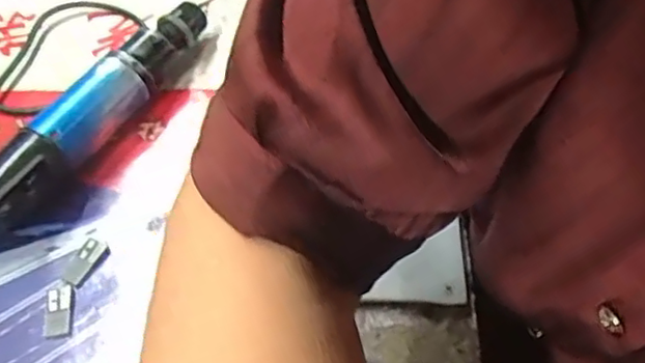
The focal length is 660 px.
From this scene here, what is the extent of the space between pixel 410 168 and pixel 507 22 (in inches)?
1.91

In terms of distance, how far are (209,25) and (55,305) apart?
223 mm

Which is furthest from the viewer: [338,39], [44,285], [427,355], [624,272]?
[44,285]

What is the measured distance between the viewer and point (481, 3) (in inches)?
7.03

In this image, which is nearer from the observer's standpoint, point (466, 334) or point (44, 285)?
point (466, 334)

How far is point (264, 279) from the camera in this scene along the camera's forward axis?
0.189 metres

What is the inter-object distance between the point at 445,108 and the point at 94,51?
1.219ft

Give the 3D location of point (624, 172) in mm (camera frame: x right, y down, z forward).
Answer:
(113, -3, 240)

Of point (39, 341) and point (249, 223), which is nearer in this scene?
point (249, 223)

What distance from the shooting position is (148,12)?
508 millimetres

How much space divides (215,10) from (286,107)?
329mm

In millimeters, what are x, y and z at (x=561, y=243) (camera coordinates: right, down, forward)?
(100, 26, 270)

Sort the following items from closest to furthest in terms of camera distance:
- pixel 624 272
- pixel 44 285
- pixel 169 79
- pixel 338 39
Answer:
pixel 338 39, pixel 624 272, pixel 44 285, pixel 169 79

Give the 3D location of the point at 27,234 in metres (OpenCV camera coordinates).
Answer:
(-0.173, 0.032, 0.398)

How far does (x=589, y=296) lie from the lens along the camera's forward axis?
0.875 feet

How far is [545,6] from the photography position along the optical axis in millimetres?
179

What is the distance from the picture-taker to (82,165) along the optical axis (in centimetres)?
41.1

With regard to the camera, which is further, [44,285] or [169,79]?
[169,79]

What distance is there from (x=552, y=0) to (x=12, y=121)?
1.293 ft

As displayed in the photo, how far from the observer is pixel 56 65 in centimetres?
48.5

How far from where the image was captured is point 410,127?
7.15 inches

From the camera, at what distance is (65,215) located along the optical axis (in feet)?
1.311
